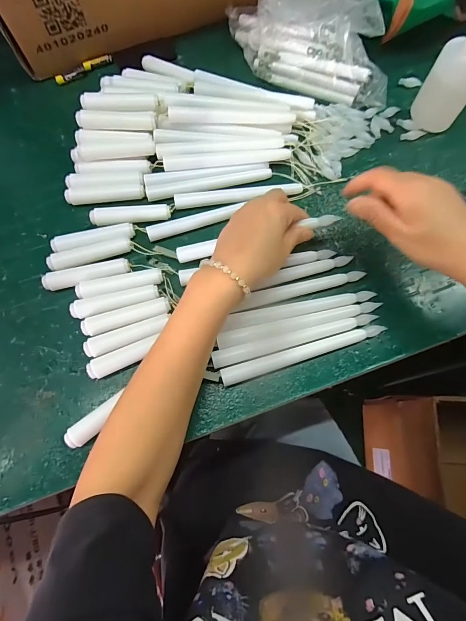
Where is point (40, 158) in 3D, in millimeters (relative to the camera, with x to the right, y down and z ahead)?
(-238, -188, 399)

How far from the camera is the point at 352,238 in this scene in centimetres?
36.7

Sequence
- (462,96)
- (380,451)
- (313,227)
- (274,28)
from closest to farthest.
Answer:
(313,227), (462,96), (274,28), (380,451)

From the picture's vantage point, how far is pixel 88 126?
0.370 metres

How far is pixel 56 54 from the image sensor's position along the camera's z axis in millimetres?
416

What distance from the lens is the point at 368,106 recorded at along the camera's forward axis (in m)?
0.422

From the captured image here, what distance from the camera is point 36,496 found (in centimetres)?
29.5

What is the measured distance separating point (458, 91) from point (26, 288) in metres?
0.527

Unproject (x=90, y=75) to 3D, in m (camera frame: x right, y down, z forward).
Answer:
(-0.197, -0.325, 0.445)

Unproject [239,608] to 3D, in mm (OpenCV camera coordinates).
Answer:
(5, 200, 216)

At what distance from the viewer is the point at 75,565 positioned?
186 mm

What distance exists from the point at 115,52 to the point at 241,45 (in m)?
0.172

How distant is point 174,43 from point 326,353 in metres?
0.476

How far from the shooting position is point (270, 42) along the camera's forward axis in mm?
413

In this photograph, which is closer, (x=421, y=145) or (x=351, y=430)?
(x=421, y=145)

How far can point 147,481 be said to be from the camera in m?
0.243

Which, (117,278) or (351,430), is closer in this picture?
(117,278)

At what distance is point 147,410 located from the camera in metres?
0.238

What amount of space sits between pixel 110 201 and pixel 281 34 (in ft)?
0.993

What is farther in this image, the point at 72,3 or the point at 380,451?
the point at 380,451

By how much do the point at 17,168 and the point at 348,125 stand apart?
0.414 metres

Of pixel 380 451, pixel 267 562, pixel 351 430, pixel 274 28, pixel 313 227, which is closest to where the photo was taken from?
pixel 267 562

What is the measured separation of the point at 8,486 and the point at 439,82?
61.0 cm
